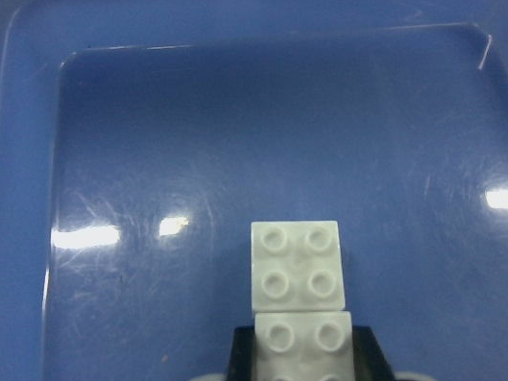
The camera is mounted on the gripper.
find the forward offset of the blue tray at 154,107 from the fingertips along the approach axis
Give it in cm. roughly 5.5cm
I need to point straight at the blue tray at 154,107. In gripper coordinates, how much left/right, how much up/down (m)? left by 0.065m; up by 0.092m
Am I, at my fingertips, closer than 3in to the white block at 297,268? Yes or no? yes
